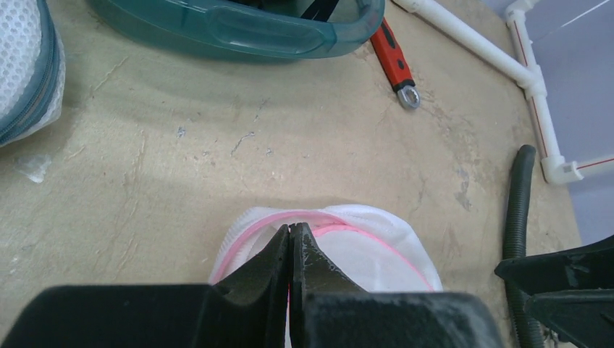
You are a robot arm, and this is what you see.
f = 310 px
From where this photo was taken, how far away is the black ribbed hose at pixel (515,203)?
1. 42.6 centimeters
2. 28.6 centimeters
1

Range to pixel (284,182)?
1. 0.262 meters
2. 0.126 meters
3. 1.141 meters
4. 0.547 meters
1

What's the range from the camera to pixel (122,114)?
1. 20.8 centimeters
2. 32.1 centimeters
1

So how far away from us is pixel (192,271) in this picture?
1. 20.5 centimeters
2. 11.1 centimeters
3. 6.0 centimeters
1

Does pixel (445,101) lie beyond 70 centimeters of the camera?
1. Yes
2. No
2

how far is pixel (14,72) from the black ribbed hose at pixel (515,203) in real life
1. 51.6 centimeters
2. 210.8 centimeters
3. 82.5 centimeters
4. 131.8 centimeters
1

